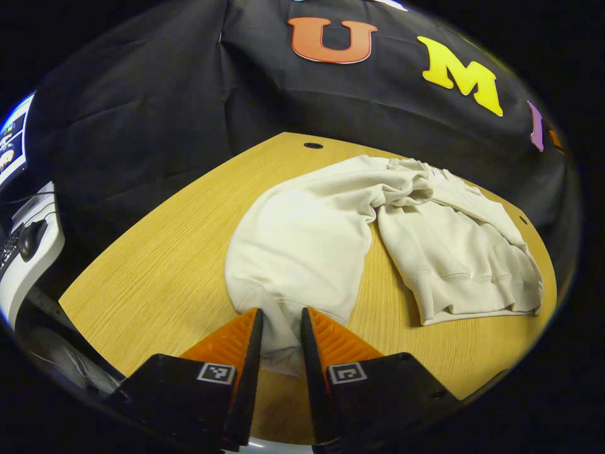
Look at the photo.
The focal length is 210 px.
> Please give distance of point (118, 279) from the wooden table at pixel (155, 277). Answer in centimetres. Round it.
5 cm
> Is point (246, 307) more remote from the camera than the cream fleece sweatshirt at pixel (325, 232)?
no
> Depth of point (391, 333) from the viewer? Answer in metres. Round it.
0.14 m
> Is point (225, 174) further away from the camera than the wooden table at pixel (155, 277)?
yes
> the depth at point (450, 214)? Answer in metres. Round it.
0.27 m
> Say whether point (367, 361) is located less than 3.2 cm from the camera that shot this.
no
